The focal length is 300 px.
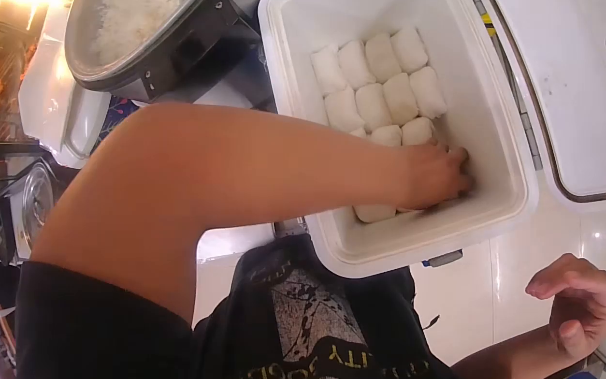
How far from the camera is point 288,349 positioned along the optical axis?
0.220 meters

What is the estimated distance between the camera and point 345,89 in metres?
0.418

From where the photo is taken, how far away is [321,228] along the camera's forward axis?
27.4cm

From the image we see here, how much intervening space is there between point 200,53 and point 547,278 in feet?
1.192

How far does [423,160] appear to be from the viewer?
29.6 cm

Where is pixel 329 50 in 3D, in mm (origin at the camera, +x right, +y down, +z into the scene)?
(33, -210, 415)

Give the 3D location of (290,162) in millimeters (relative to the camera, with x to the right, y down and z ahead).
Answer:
(-8, -17, 187)

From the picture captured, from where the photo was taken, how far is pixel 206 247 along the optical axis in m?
0.574

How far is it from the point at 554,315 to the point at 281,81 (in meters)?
0.375

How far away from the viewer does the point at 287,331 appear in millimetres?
244

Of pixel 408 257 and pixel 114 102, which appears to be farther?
pixel 114 102

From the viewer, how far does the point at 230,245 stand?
0.563 meters

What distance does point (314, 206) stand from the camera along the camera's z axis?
0.200m

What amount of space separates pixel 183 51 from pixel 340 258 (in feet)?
0.820

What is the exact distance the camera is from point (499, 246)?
1.253 meters

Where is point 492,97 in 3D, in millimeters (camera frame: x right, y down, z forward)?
(179, -90, 234)

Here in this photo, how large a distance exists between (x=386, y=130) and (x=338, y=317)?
0.889ft

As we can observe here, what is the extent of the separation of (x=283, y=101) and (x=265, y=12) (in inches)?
4.31

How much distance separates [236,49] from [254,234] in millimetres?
358
